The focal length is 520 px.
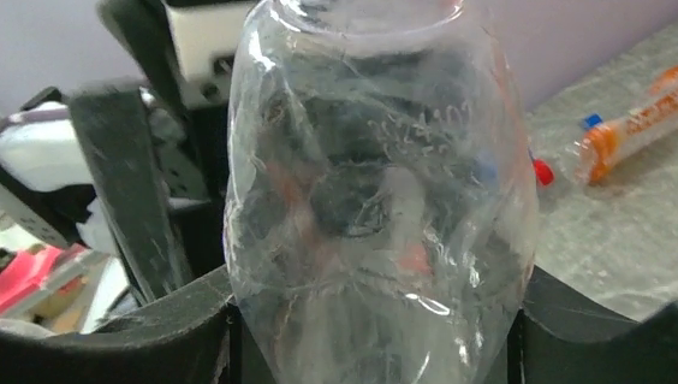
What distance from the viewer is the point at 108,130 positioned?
0.562 feet

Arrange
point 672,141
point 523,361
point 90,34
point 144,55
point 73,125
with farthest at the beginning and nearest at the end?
point 90,34 > point 672,141 > point 144,55 > point 73,125 > point 523,361

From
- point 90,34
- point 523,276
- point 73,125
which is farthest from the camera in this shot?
point 90,34

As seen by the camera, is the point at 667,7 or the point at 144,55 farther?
the point at 667,7

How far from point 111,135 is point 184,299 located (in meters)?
0.10

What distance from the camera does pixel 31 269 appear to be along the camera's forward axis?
132.9 centimetres

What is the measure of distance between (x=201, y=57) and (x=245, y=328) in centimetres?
13.1

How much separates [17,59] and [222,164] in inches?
22.18

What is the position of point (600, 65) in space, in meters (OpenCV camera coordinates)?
(0.390, -0.188, 0.725)

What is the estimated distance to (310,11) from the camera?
8.5 cm

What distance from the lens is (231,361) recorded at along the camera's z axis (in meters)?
0.09

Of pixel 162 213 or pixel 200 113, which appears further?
pixel 200 113

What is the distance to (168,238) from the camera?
17.6 cm

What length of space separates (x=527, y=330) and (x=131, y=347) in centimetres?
4.7

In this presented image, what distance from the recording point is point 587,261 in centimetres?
49.4

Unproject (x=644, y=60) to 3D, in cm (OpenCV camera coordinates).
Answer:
(41.7, -17.9, 65.3)

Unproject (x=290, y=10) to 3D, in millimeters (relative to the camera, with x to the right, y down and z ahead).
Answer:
(-8, -30, 86)

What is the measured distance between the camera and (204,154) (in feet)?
0.68

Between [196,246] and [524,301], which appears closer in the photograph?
[524,301]

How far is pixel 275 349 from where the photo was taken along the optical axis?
0.09m

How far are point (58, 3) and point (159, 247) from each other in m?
0.57

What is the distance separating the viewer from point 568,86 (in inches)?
28.79

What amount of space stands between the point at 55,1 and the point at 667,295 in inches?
27.78
